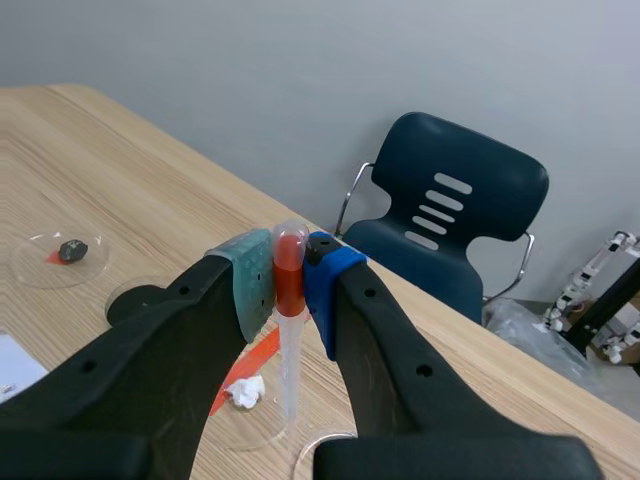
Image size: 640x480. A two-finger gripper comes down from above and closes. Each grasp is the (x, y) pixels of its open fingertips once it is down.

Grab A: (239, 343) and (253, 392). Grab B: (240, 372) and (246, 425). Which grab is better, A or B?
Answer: B

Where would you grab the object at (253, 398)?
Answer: [[239, 374], [251, 422]]

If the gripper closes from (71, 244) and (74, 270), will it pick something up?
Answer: Yes

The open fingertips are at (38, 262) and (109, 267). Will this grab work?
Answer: No

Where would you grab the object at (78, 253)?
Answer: [[48, 264], [98, 248]]

